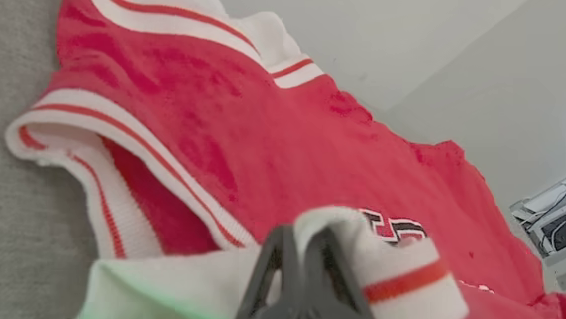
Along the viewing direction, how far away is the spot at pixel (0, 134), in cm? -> 13.4 cm
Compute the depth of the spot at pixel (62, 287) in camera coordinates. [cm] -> 12.0 cm
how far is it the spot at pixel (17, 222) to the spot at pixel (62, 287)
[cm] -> 2.0 cm
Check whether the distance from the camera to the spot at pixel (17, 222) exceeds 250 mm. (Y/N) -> N
